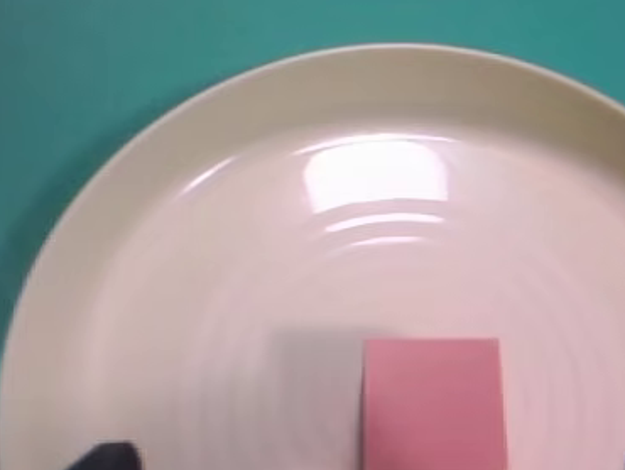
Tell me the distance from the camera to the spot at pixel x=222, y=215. 258 millimeters
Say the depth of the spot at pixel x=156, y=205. 254 millimeters
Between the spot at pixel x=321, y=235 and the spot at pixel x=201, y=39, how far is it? 86 millimeters
